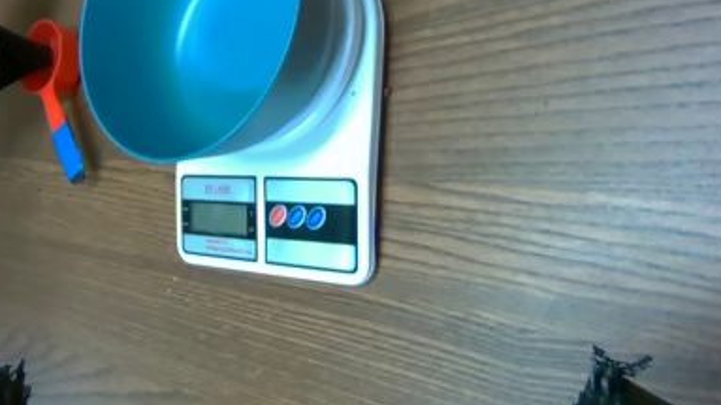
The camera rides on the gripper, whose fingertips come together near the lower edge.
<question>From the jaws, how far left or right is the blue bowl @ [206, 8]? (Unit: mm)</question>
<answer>left by 67</answer>
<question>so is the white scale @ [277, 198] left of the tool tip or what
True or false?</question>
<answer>true</answer>
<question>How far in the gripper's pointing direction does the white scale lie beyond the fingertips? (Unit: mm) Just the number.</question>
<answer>272</answer>
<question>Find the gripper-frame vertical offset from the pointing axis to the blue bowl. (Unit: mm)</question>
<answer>up by 5</answer>
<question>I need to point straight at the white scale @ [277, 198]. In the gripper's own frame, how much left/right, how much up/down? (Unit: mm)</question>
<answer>left by 18 / down by 101</answer>
